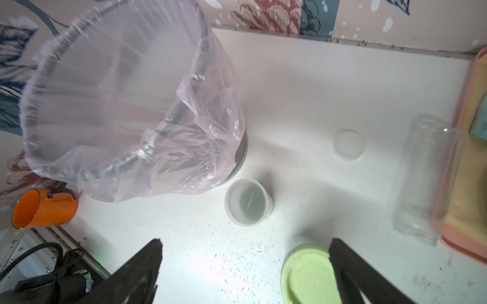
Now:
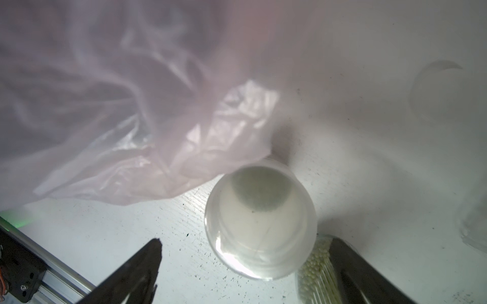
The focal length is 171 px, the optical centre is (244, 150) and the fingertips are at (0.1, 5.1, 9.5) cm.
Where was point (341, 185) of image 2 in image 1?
[308, 205]
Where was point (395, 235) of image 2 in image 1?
[352, 234]
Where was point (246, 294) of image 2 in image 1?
[259, 302]
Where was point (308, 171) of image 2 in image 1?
[286, 198]
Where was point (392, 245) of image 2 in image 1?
[353, 242]
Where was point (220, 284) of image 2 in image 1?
[240, 295]
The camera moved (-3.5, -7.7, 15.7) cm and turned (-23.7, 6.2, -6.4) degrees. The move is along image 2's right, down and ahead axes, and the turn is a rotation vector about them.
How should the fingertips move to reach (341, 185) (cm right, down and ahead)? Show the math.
In image 1: (308, 205)
Lens distortion: small
Corrected for the turn = (308, 205) rotated by (23.7, -6.2, 6.4) degrees = (283, 137)
Parallax in x = 283 - 341 = -58 px
Pixels from centre = 283 - 244 = 39 px
Depth = (focal length * move right - pixels from centre * move ahead) / parallax = (171 * (-3.5) - 39 * 15.7) / (-58) = (-598.5 - 612.3) / (-58) = -1210.8 / (-58) = 20.9 cm
Right of the camera ~ 11.9 cm
Down from the camera ~ 4.0 cm
From the fingertips = (right, down, depth) - fingertips = (11.9, 4.0, 20.9) - (0.1, 5.1, 9.5) = (11.8, -1.1, 11.4) cm
Would closing now pinch that exact spot? no
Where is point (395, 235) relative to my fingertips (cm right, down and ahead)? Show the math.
In image 1: (352, 234)
Lens distortion: small
Corrected for the turn = (352, 234) rotated by (23.7, -6.2, 6.4) degrees = (313, 164)
Parallax in x = 313 - 395 = -82 px
Pixels from centre = 313 - 244 = 69 px
Depth = (focal length * move right - pixels from centre * move ahead) / parallax = (171 * (-3.5) - 69 * 15.7) / (-82) = (-598.5 - 1083.3) / (-82) = -1681.8 / (-82) = 20.5 cm
Right of the camera ~ 18.1 cm
Down from the camera ~ 9.6 cm
From the fingertips = (right, down, depth) - fingertips = (18.1, 9.6, 20.5) - (0.1, 5.1, 9.5) = (18.0, 4.5, 11.0) cm
Would closing now pinch that exact spot? no
